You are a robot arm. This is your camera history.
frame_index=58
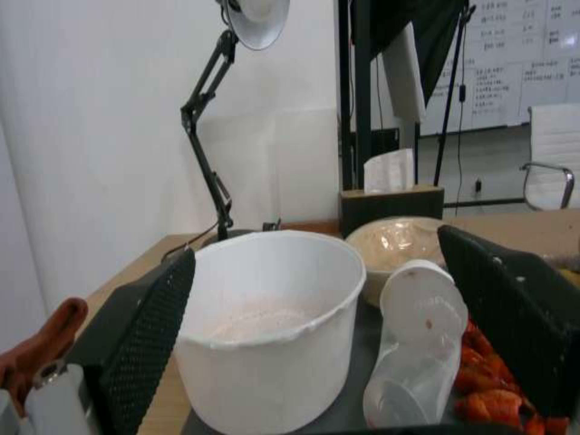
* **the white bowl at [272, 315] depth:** 16.4 inches.
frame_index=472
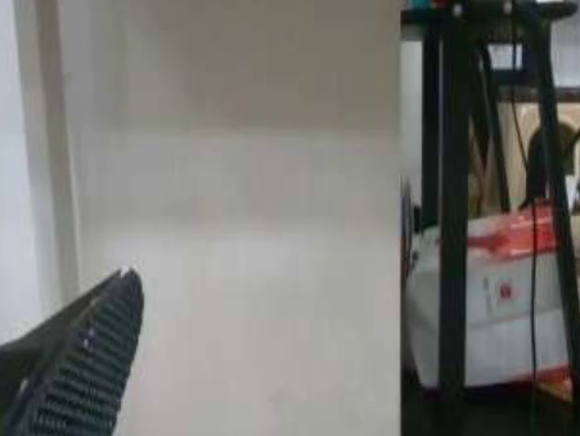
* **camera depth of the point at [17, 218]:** 35.8 inches.
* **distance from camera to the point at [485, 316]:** 39.2 inches.
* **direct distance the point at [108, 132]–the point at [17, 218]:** 6.5 inches.
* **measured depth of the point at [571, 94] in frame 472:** 77.4 inches.
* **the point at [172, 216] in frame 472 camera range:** 34.4 inches.
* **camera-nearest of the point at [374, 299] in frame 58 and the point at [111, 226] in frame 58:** The point at [374, 299] in frame 58.
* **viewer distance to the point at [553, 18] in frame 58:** 87.6 inches.
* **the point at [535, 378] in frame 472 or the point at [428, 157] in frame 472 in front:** The point at [535, 378] in frame 472.
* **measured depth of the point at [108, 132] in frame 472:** 34.3 inches.
